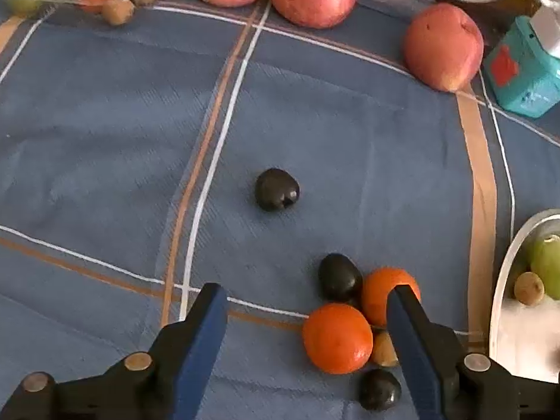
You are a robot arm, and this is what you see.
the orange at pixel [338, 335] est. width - 1.3 in
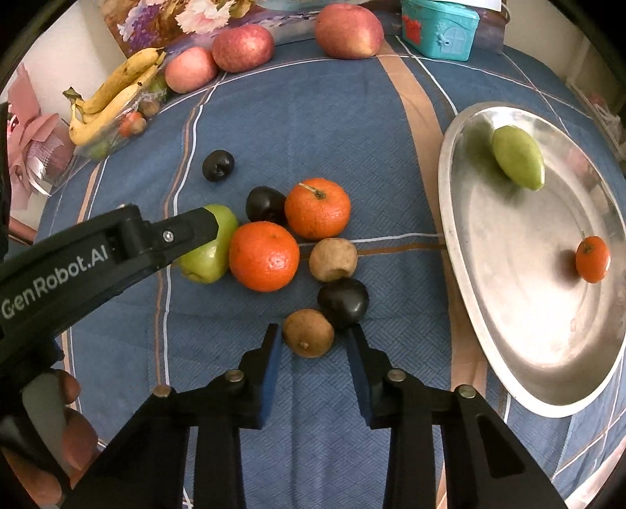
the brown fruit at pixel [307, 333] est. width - 0.9 in
